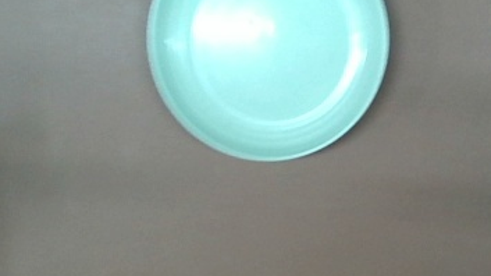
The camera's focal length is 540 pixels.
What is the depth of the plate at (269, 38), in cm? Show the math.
Real span: about 20.0 cm
Edges: (148, 37), (388, 37)
Span in the image = 388 - 148 = 240 px
Distance = focal length * real span / span in the image = 540 * 20.0 / 240 = 45.0 cm
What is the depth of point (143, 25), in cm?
47.5
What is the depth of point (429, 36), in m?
0.46
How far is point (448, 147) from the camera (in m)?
0.48
